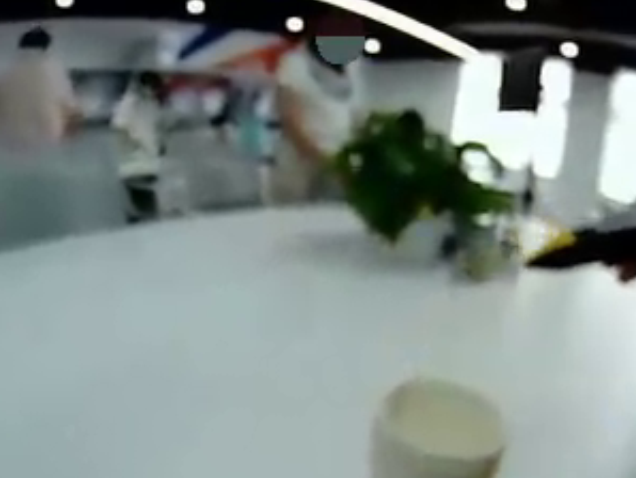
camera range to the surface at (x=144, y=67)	4.88 m
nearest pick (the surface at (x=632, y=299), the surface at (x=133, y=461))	the surface at (x=133, y=461)
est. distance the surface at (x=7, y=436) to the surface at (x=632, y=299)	1.21 m
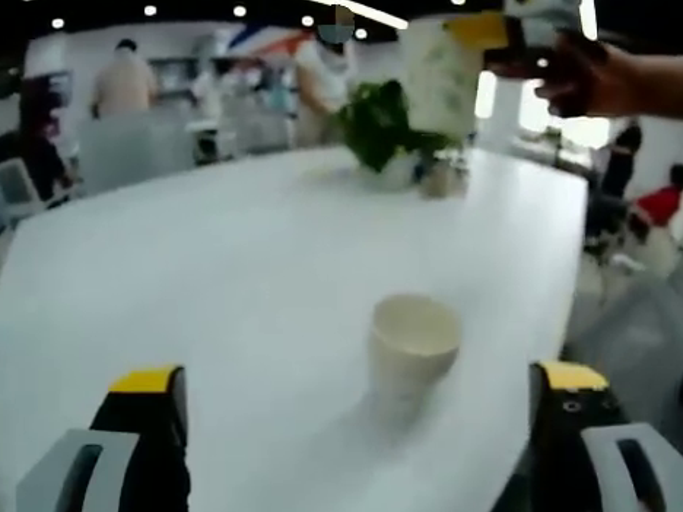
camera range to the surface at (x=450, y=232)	0.64 m
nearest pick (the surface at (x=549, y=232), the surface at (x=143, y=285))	the surface at (x=143, y=285)
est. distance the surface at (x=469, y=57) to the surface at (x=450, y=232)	0.49 m
